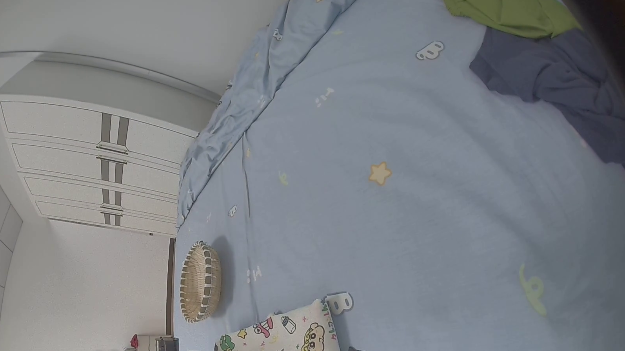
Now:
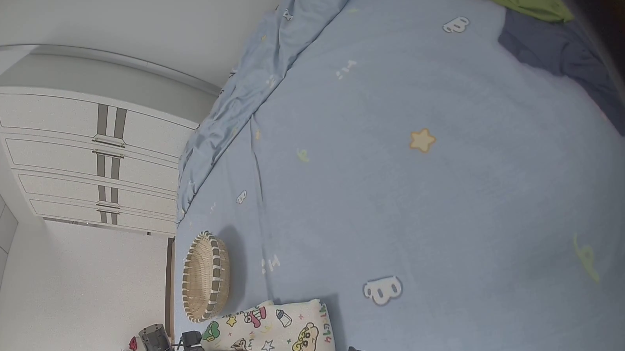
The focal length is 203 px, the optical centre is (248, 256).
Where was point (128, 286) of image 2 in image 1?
[130, 286]
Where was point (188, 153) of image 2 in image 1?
[187, 162]
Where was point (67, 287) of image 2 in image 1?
[70, 285]
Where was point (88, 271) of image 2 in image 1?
[91, 270]
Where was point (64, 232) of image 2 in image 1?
[68, 232]
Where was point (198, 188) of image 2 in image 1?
[196, 197]
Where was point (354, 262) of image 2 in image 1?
[316, 278]
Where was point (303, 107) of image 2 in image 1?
[286, 131]
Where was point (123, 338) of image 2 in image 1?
[125, 335]
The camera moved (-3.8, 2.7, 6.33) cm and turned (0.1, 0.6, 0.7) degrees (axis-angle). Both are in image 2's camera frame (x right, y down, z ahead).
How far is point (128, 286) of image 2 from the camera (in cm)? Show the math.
Same point in image 1: (130, 286)
Lens distortion: too large to triangulate
Estimated depth ≈ 281.3 cm
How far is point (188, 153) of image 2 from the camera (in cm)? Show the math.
Same point in image 1: (187, 162)
Lens distortion: too large to triangulate
Estimated depth ≈ 102.4 cm
